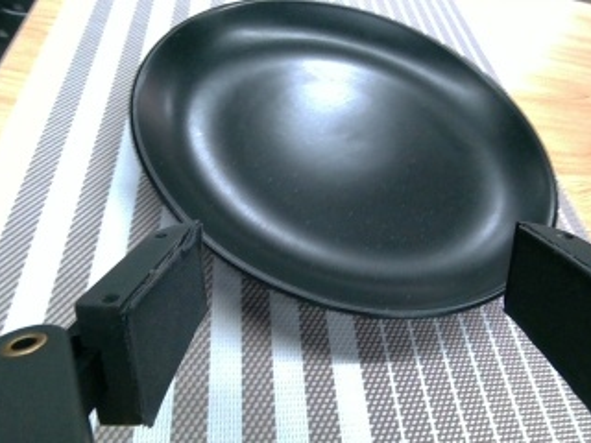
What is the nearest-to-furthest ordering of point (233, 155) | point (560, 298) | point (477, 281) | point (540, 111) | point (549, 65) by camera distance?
1. point (560, 298)
2. point (477, 281)
3. point (233, 155)
4. point (540, 111)
5. point (549, 65)

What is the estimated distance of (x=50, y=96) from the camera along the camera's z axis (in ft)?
0.660

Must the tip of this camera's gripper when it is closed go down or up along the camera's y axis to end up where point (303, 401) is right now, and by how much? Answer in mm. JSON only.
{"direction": "down", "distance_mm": 57}

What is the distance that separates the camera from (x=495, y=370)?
0.532 ft

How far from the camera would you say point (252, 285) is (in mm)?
165

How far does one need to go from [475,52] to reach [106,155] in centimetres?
28.5

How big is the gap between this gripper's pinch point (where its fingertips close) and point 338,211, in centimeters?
8.0

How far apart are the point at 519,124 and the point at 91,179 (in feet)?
0.734

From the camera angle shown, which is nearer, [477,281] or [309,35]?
[477,281]

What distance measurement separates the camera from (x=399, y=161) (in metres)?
0.218

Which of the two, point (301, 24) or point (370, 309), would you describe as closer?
point (370, 309)

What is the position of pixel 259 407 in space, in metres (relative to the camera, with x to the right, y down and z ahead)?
(-0.012, 0.064, 0.140)

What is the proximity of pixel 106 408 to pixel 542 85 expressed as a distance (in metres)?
0.357

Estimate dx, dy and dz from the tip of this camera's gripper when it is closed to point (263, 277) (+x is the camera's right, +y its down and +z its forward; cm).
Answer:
(-2.8, 1.2, 2.5)

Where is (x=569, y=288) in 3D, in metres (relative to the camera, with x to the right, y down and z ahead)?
(0.056, 0.014, 0.077)

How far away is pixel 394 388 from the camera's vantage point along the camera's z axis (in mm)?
151

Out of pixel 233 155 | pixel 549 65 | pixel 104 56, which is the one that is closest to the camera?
pixel 233 155

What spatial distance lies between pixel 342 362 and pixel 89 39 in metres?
0.218

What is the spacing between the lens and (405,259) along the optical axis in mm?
180

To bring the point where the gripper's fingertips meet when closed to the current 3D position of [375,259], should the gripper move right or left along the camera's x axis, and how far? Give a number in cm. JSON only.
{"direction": "right", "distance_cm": 1.9}

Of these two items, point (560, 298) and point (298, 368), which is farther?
point (298, 368)

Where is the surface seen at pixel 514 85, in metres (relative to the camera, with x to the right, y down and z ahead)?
(0.169, -0.105, 0.297)

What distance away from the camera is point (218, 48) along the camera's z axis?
0.221 m

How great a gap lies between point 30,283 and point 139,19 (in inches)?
6.89

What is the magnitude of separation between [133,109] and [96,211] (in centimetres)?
4.5

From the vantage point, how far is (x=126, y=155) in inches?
7.47

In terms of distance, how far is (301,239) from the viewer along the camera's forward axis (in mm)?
179
